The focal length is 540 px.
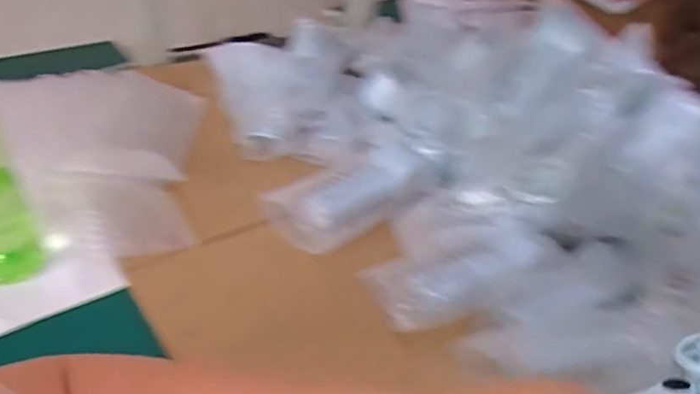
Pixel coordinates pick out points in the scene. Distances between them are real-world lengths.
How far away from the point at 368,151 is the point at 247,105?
0.587 ft

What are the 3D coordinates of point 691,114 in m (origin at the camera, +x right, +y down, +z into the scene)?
(0.395, -0.095, 0.624)

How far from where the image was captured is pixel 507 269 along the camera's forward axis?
524 millimetres

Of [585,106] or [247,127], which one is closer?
[585,106]

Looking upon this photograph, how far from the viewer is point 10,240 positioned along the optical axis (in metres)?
0.52

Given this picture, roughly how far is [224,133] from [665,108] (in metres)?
0.54

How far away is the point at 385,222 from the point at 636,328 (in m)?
0.26

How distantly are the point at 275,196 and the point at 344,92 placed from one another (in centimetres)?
20.7

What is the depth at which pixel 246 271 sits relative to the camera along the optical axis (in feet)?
1.89

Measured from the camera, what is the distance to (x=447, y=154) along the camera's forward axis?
0.66 m

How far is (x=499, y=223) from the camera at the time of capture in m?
0.56

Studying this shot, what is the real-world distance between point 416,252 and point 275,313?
0.541 ft

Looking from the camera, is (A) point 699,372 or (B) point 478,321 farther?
(B) point 478,321

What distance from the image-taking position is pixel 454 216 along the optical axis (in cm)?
57.3

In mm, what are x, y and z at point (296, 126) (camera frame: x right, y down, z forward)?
(-71, -94, 717)

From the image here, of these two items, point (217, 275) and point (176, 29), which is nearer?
point (217, 275)

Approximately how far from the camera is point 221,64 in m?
0.77

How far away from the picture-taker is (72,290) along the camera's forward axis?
1.692 ft

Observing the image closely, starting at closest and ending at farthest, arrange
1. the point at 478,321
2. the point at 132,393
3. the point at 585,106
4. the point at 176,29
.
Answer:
the point at 132,393
the point at 478,321
the point at 585,106
the point at 176,29

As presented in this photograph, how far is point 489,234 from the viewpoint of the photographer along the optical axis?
0.55 meters

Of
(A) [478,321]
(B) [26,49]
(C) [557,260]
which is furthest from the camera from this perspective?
(B) [26,49]

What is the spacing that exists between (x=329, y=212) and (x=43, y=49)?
24.45 inches

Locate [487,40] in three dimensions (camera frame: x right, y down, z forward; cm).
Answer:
(17.5, -19.9, 68.5)
